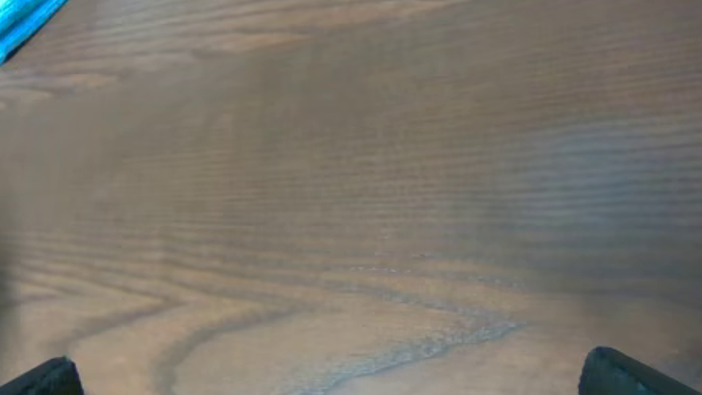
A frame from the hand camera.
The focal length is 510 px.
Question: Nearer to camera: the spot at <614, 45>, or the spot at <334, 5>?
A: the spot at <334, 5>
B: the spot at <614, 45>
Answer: B

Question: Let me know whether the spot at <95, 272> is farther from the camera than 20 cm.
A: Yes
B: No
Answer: A

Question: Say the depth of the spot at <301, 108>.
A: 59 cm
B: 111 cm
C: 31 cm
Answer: C

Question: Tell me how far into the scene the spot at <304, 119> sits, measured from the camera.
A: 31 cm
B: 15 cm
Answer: A

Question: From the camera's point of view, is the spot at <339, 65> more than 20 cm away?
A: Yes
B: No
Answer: A

